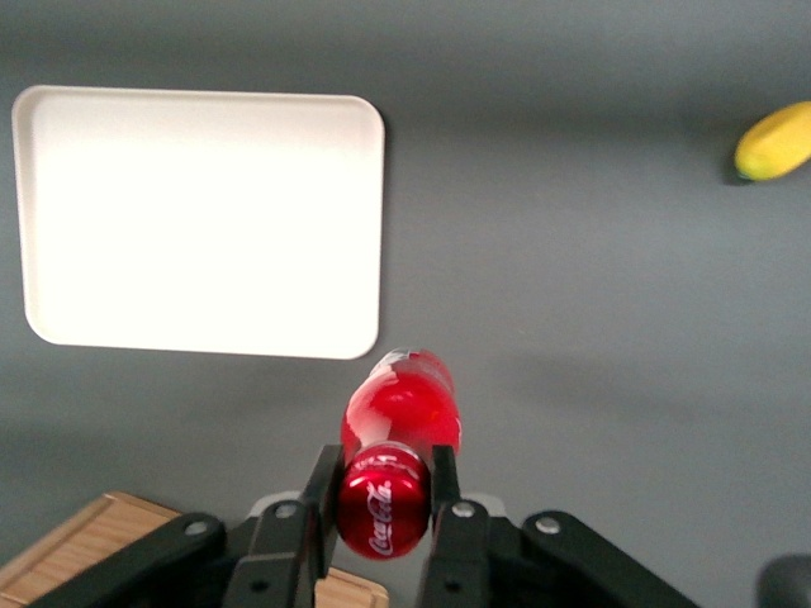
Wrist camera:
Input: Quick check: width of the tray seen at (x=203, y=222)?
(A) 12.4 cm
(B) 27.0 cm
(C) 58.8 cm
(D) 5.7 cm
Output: (B)
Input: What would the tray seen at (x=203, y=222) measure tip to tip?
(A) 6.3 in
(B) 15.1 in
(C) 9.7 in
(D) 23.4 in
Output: (B)
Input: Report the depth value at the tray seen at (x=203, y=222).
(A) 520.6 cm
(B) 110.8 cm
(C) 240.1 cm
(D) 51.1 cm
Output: (D)
